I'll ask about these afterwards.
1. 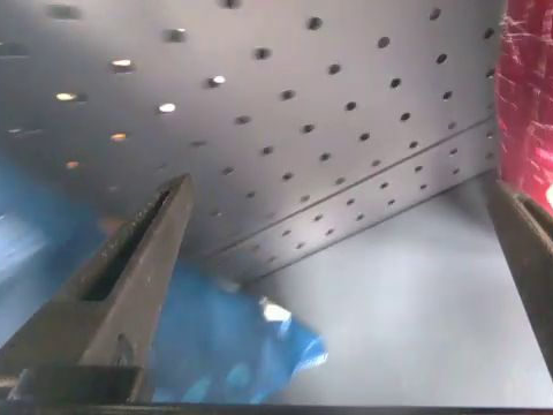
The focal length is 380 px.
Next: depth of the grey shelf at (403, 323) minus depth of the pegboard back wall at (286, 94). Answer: about 2.3 inches
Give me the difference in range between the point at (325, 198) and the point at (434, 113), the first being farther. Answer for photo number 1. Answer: about 1.4 inches
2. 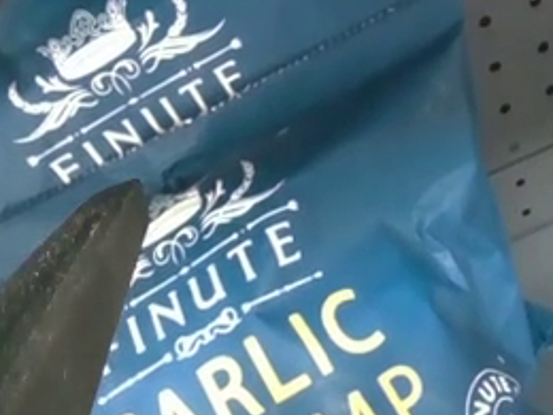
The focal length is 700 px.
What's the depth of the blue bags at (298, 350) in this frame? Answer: about 7.2 inches
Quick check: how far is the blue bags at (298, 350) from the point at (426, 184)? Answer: about 2.7 inches
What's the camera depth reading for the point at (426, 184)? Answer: about 8.4 inches
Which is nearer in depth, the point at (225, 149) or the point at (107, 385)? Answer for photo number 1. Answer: the point at (107, 385)
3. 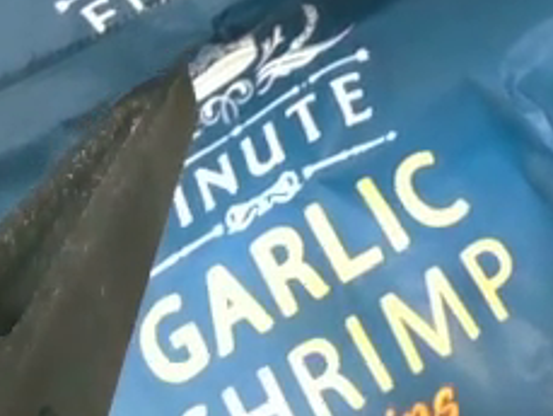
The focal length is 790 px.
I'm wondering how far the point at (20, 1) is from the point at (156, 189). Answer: about 5.3 inches
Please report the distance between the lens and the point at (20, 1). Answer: about 8.8 inches
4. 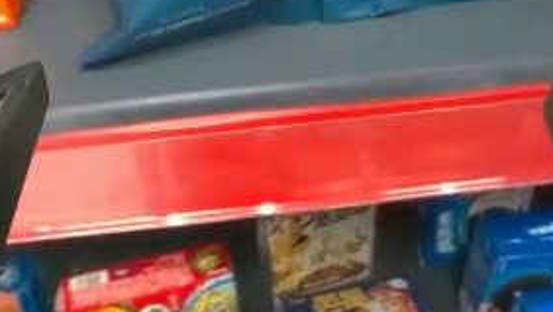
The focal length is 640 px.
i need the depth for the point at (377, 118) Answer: about 9.8 inches
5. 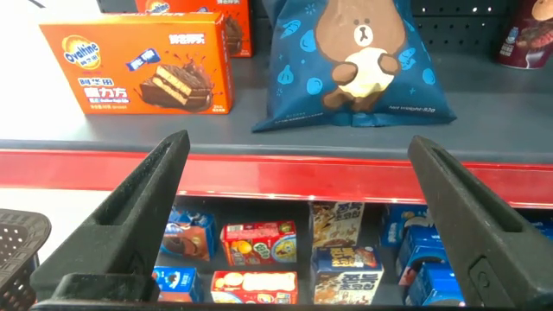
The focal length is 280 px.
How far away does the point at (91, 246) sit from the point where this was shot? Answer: about 2.7 inches
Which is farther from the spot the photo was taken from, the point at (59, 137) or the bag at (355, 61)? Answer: the point at (59, 137)
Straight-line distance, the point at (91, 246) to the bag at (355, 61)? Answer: about 9.5 inches
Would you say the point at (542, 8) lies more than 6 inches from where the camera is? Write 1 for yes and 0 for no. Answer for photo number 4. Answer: 1
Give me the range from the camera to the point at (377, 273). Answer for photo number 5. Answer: about 17.9 inches
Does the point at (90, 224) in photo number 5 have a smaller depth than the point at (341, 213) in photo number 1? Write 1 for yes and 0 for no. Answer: 1
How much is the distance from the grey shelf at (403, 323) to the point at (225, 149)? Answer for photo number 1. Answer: about 6.0 inches
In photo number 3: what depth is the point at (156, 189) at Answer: about 4.4 inches
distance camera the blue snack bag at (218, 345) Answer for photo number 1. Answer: about 7.6 inches
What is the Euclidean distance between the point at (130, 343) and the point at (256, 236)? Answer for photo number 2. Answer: about 1.8 inches
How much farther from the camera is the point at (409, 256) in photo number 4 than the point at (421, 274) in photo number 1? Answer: 17.3 inches
